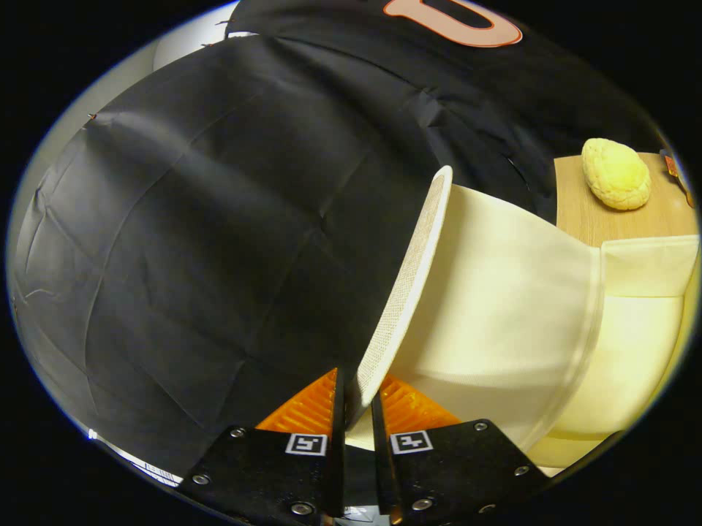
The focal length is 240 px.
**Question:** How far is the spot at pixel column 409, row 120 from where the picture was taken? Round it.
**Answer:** 67 cm.

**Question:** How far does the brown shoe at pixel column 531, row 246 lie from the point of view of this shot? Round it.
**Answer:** Not in view.

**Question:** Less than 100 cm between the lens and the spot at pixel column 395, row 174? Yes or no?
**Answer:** Yes.

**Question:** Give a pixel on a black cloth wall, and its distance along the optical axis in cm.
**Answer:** column 205, row 240, 46 cm

